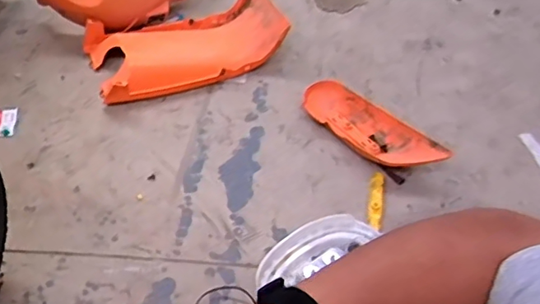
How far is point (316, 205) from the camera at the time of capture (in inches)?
42.35

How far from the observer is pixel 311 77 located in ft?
4.562

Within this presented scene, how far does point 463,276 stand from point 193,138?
87.5cm

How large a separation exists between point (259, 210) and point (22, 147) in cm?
54.5

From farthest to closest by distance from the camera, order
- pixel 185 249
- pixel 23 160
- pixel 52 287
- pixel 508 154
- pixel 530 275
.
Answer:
pixel 508 154 → pixel 23 160 → pixel 185 249 → pixel 52 287 → pixel 530 275

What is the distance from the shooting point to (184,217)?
101.5cm

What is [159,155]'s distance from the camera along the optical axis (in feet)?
3.720

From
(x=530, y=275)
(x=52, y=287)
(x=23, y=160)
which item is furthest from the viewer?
(x=23, y=160)

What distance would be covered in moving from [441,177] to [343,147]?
203 mm

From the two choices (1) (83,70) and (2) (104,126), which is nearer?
(2) (104,126)

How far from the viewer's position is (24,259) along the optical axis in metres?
0.887

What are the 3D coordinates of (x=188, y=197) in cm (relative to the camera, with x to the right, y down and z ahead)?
(-16.6, 9.1, 105.1)

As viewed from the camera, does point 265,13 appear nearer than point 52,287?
No

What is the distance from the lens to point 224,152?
3.780ft

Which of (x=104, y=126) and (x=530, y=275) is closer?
(x=530, y=275)

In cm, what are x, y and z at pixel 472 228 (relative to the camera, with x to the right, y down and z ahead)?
(12.8, 5.2, 37.7)

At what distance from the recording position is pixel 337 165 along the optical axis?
46.55 inches

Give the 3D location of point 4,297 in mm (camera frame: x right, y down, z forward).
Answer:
(-458, 251, 831)

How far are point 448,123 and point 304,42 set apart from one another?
413mm

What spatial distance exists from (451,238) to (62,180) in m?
0.856

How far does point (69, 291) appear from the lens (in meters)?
0.863

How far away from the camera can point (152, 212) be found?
1012 millimetres

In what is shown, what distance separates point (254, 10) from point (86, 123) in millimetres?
524
